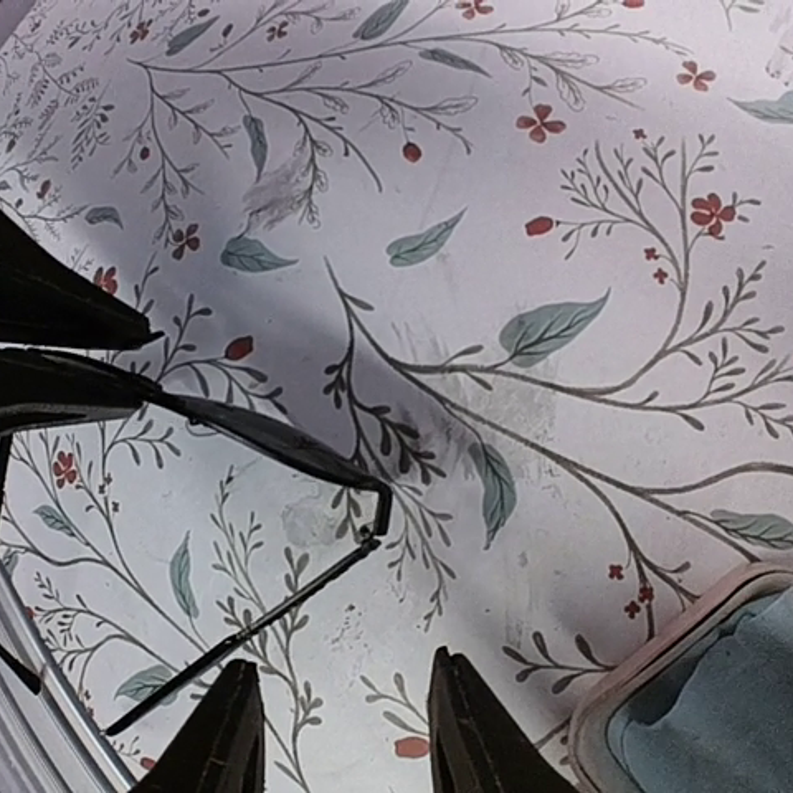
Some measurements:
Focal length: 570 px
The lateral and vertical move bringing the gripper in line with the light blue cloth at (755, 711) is 0.09 meters right and 0.02 meters down.
